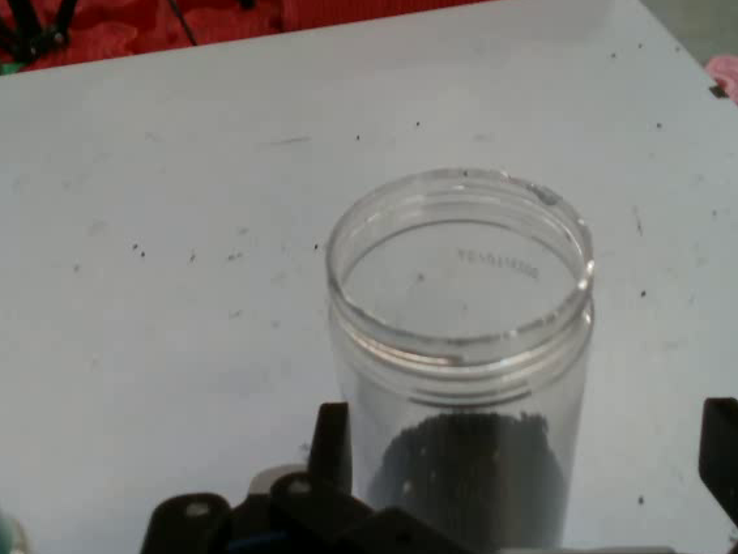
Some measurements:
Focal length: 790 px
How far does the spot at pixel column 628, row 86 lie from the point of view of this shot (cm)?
57.4 cm

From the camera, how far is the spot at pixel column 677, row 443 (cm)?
35.0 cm

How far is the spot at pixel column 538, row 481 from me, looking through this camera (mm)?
205 mm

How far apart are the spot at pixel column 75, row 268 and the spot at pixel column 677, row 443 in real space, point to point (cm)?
35.2 cm

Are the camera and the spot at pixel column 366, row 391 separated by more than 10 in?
No

